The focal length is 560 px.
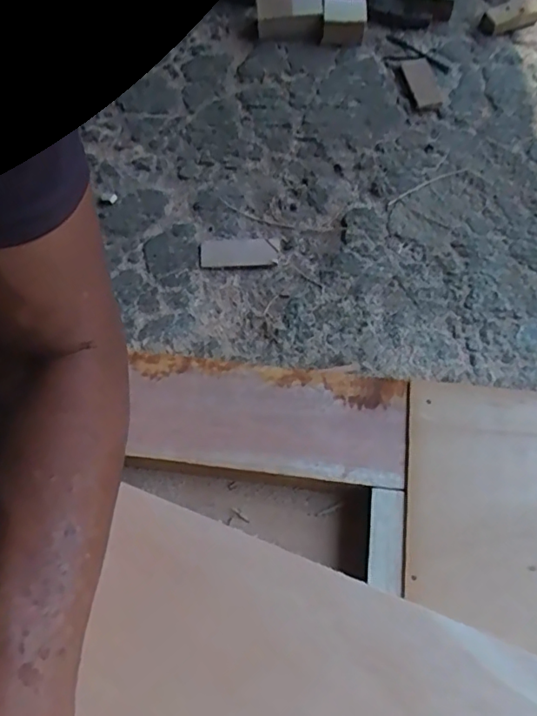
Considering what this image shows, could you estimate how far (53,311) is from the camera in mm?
302

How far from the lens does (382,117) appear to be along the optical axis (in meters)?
0.64

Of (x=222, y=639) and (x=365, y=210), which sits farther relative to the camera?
(x=365, y=210)

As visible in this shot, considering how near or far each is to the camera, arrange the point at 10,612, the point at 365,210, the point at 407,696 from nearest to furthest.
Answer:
1. the point at 10,612
2. the point at 407,696
3. the point at 365,210

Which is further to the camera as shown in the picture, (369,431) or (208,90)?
(208,90)

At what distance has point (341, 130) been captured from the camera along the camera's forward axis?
637mm

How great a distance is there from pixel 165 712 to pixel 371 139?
1.895 ft

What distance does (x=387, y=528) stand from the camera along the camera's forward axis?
0.35m

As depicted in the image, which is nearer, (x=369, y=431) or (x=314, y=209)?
(x=369, y=431)

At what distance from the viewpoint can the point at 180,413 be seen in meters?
0.39

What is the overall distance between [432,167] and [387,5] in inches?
10.39

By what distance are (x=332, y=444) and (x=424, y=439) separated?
62 millimetres

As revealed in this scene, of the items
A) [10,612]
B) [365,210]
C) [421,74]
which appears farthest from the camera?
[421,74]

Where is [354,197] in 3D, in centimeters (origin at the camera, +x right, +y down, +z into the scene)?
(9.4, -17.3, 60.3)

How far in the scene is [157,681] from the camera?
1.029ft

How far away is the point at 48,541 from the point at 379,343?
0.34 metres

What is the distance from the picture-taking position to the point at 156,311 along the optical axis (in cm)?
53.9

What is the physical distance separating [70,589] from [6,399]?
0.12 metres

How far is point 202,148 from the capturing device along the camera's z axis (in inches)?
24.93

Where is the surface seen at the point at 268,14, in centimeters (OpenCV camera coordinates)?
(-0.1, -43.4, 70.1)

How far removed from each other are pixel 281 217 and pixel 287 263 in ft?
0.19

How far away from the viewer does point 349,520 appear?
14.87 inches

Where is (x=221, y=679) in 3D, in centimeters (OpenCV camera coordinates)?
(-2.7, 18.1, 31.5)
